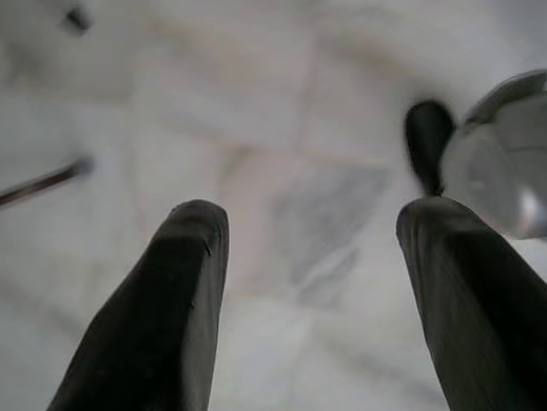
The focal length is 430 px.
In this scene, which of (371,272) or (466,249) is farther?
(371,272)

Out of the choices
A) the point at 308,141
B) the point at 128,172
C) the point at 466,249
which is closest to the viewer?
the point at 466,249

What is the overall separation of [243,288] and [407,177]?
317 mm

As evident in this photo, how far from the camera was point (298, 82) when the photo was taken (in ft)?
1.954

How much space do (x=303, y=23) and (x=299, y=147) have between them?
6.69 inches

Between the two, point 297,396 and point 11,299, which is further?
point 11,299

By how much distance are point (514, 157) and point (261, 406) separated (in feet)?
2.326

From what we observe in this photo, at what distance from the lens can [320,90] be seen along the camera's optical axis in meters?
0.592

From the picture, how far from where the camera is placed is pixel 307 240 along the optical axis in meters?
0.660

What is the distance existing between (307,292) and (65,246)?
0.460m

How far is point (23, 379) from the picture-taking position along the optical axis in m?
0.916

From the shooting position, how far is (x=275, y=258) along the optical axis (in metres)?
0.682

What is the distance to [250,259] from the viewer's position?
693 millimetres

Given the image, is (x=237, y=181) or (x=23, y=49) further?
(x=23, y=49)

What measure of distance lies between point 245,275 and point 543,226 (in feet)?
1.716

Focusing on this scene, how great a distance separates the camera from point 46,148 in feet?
2.621

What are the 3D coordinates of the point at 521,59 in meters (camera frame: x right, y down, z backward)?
(0.319, -0.188, -0.529)

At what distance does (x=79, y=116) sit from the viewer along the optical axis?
77.6cm

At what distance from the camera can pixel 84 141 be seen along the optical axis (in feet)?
2.542

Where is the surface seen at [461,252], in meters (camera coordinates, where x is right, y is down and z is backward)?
(0.032, 0.008, -0.072)

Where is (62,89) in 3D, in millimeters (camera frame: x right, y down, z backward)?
(-386, -214, -782)

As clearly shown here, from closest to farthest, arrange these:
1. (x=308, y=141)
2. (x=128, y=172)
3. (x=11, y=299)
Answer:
(x=308, y=141) → (x=128, y=172) → (x=11, y=299)

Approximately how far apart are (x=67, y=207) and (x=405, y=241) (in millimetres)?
802
